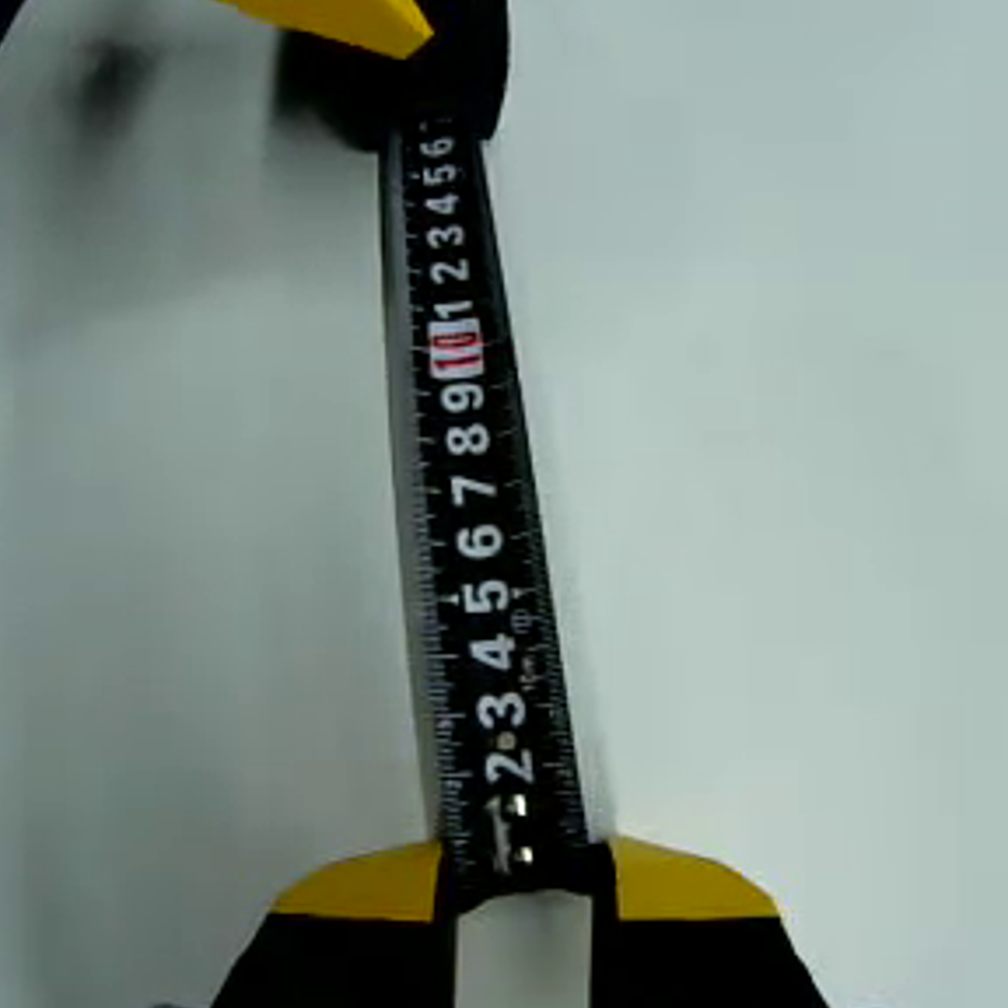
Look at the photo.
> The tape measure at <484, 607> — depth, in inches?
4.8 in
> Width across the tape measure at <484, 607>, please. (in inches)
1.0 in
